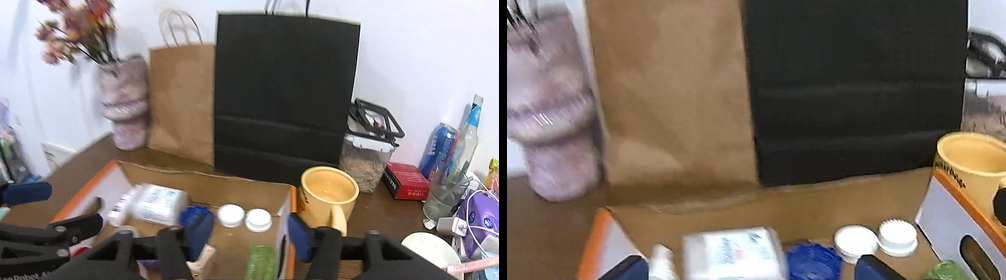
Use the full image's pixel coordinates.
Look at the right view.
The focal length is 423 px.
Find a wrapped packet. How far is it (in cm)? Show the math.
Position in the image: (735, 273)
Opposite edges: (684, 272), (784, 258)
Span in pixels = sqrt((784 - 684)^2 + (272 - 258)^2) = 101 px
Physical span ≈ 8.5 cm
Depth = focal length * physical span / span in pixels = 423 * 8.5 / 101 = 35.6 cm
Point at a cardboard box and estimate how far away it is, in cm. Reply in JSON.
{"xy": [981, 233], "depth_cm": 32.1}
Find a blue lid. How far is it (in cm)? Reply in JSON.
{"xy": [814, 267], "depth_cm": 36.0}
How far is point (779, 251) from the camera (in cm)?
35.7
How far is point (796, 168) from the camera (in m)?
0.510
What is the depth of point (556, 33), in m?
0.451
